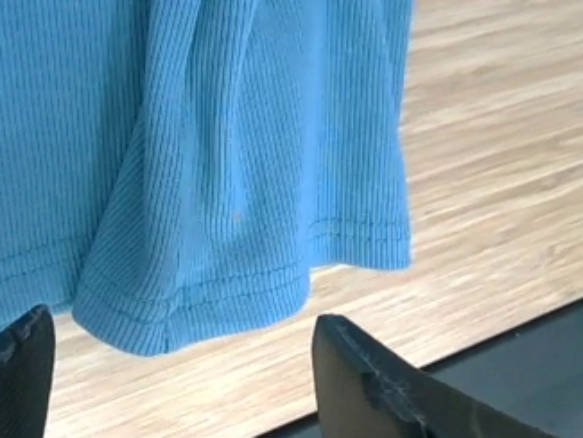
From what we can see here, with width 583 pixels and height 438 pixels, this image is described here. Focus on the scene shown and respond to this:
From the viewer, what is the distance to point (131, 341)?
19.0 centimetres

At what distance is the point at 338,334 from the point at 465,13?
151mm

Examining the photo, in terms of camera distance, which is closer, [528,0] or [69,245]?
[69,245]

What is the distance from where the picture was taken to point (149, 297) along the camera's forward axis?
0.616 ft

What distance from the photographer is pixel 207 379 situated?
0.780 ft

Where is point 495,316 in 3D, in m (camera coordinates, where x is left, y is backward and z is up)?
(-0.085, -0.307, -0.041)

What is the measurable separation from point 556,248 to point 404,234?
10.5 centimetres

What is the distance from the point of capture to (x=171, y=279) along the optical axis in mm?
188

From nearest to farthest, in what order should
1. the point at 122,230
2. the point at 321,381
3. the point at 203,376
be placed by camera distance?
the point at 321,381, the point at 122,230, the point at 203,376

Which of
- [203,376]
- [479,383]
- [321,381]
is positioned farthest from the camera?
[479,383]

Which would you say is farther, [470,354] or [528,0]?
[470,354]

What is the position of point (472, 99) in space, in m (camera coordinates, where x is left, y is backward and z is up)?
(-0.062, -0.257, 0.042)

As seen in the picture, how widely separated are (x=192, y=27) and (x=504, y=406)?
0.235 metres

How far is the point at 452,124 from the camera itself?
10.11 inches

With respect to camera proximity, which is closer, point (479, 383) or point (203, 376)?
point (203, 376)

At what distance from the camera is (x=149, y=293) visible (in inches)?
7.38

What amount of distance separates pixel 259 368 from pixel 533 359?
0.472ft

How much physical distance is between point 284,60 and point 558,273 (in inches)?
7.13

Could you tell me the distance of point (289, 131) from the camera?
20.6 cm

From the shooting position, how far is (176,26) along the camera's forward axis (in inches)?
6.86

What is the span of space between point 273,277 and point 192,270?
0.027 metres

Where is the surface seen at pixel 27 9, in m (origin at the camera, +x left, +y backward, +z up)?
(0.064, -0.166, 0.051)

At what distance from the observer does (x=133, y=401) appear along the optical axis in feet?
0.736
